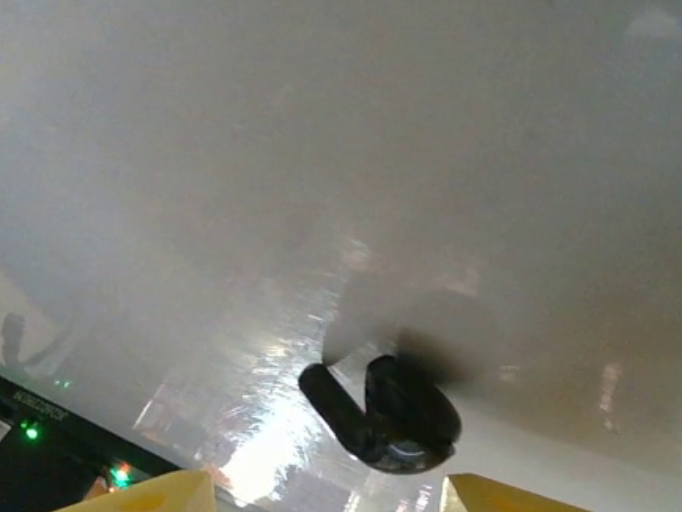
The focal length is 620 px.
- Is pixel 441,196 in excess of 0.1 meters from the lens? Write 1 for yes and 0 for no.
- 0
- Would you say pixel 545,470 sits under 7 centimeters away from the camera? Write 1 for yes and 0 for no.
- 0
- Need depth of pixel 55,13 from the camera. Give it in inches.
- That's 2.6 inches.
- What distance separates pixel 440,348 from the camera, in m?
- Estimated at 0.084 meters.
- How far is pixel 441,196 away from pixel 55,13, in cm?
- I'd say 4.5 centimeters.
